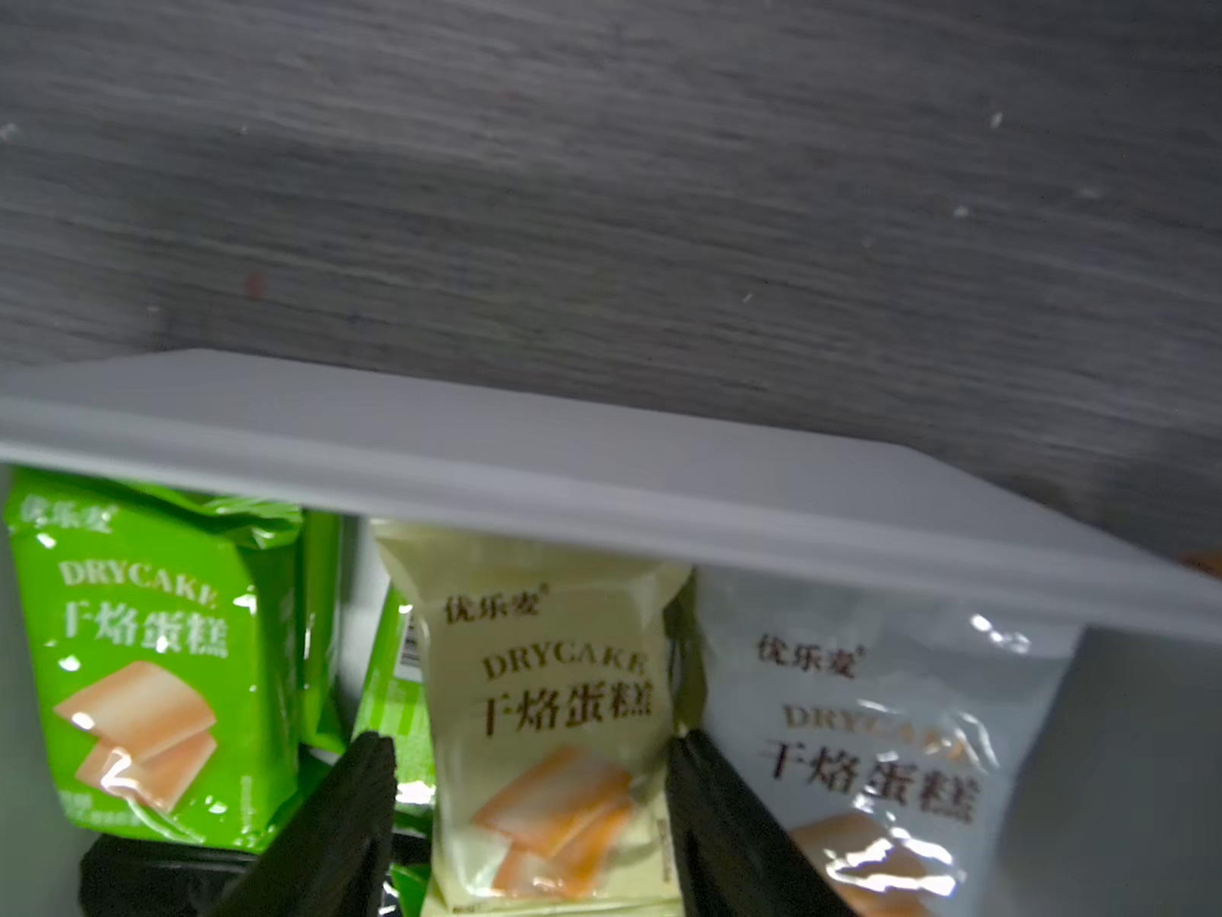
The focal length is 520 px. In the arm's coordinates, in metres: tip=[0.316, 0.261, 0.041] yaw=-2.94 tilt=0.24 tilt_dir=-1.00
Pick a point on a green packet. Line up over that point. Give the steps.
Green packet: pixel (153, 659)
Going straight down, the gripper lands at: (550, 754)
Gap right in the picture ≈ -0.069 m
Gap up in the picture ≈ 0.018 m
Picture right, in the arm's axes = (cos(yaw), sin(yaw)) = (cos(-2.94), sin(-2.94)) = (-0.980, -0.200)
Picture up, in the arm's axes = (-sin(yaw), cos(yaw)) = (0.200, -0.980)
Move = gap right * picture right + gap up * picture up = -0.069 * (-0.980, -0.200) + 0.018 * (0.200, -0.980) = (0.071, -0.004) m
Goal = tip + move = (0.316, 0.261) + (0.071, -0.004) = (0.387, 0.257) m
Distance to move = sqrt(0.071^2 + (-0.004)^2) = 0.071 m
Lined up before the move (within 0.02 m)? 0.071 >= 0.02, so no
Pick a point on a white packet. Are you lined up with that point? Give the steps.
White packet: pixel (882, 754)
Going straight down, the gripper lands at: (550, 754)
Gap right in the picture ≈ 0.054 m
Gap up in the picture ≈ 0.009 m
Picture right, in the arm's axes = (cos(yaw), sin(yaw)) = (cos(-2.94), sin(-2.94)) = (-0.980, -0.200)
Picture up, in the arm's axes = (-sin(yaw), cos(yaw)) = (0.200, -0.980)
Move = gap right * picture right + gap up * picture up = 0.054 * (-0.980, -0.200) + 0.009 * (0.200, -0.980) = (-0.051, -0.020) m
Goal = tip + move = (0.316, 0.261) + (-0.051, -0.020) = (0.265, 0.241) m
Distance to move = sqrt((-0.051)^2 + (-0.020)^2) = 0.055 m
Lined up (within 0.02 m)? 0.055 >= 0.02, so no
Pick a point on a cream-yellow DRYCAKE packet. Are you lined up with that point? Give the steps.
Cream-yellow DRYCAKE packet: pixel (547, 699)
Going straight down, the gripper lands at: (550, 754)
Gap right in the picture ≈ 0.000 m
Gap up in the picture ≈ 0.021 m
Picture right, in the arm's axes = (cos(yaw), sin(yaw)) = (cos(-2.94), sin(-2.94)) = (-0.980, -0.200)
Picture up, in the arm's axes = (-sin(yaw), cos(yaw)) = (0.200, -0.980)
Move = gap right * picture right + gap up * picture up = 0.000 * (-0.980, -0.200) + 0.021 * (0.200, -0.980) = (0.004, -0.021) m
Goal = tip + move = (0.316, 0.261) + (0.004, -0.021) = (0.320, 0.240) m
Distance to move = sqrt(0.004^2 + (-0.021)^2) = 0.021 m
Lined up (within 0.02 m)? 0.021 >= 0.02, so no
